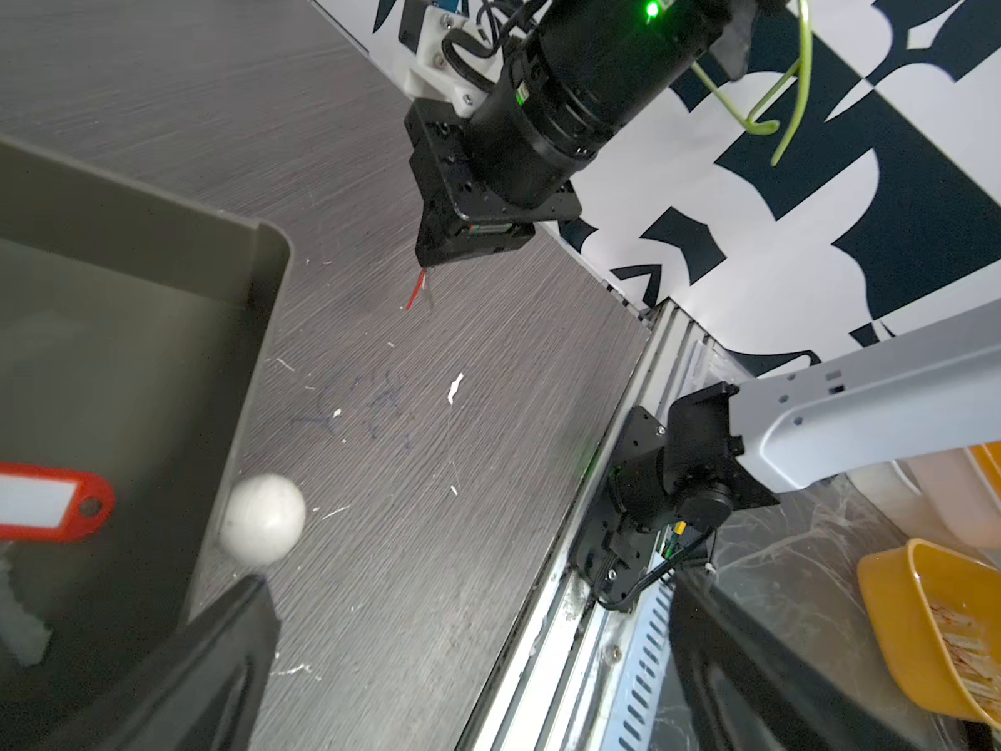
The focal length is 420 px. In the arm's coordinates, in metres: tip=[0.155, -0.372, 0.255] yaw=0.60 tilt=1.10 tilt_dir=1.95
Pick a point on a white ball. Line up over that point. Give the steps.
White ball: at (263, 517)
Going straight down, the gripper lands at: (319, 639)
Gap right in the picture ≈ -0.047 m
Gap up in the picture ≈ 0.026 m
Picture right, in the arm's axes = (cos(yaw), sin(yaw)) = (cos(0.60), sin(0.60)) = (0.825, 0.565)
Picture up, in the arm's axes = (-sin(yaw), cos(yaw)) = (-0.565, 0.825)
Move = gap right × picture right + gap up × picture up = -0.047 × (0.825, 0.565) + 0.026 × (-0.565, 0.825) = (-0.053, -0.005) m
Target = tip + move = (0.155, -0.372) + (-0.053, -0.005) = (0.102, -0.377) m
Distance to move = √((-0.053)² + (-0.005)²) = 0.053 m
Lined up to begin with (within 0.02 m)? 0.053 ≥ 0.02, so no
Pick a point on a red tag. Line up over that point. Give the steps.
Red tag: at (7, 500)
Going straight down, the gripper lands at: (319, 639)
Gap right in the picture ≈ -0.123 m
Gap up in the picture ≈ 0.029 m
Picture right, in the arm's axes = (cos(yaw), sin(yaw)) = (cos(0.60), sin(0.60)) = (0.825, 0.565)
Picture up, in the arm's axes = (-sin(yaw), cos(yaw)) = (-0.565, 0.825)
Move = gap right × picture right + gap up × picture up = -0.123 × (0.825, 0.565) + 0.029 × (-0.565, 0.825) = (-0.118, -0.046) m
Target = tip + move = (0.155, -0.372) + (-0.118, -0.046) = (0.037, -0.418) m
Distance to move = √((-0.118)² + (-0.046)²) = 0.127 m
Lined up to begin with (within 0.02 m)? 0.127 ≥ 0.02, so no
